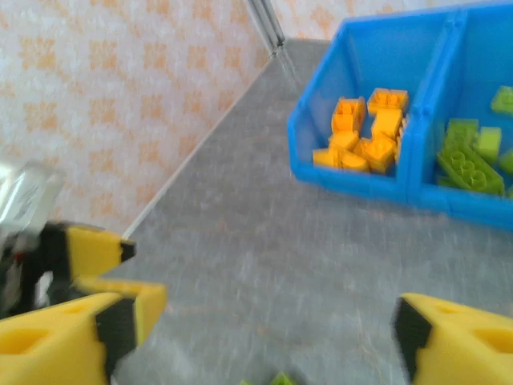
Work out how far left or right the blue bin at (x=447, y=55) is from the claw. Use m.
Answer: right: 0.210 metres
How far are the pincers' tips from the small green brick at (x=486, y=144)? Use m.
Answer: approximately 0.377 metres
how far ahead of the gripper tips is the blue bin at (x=447, y=55) along its axis
Use m.
Answer: approximately 0.309 metres
Vertically, in the gripper's view, how far is the blue bin at (x=447, y=55) from the jaws' center line? Use m.
Answer: up: 0.055 metres
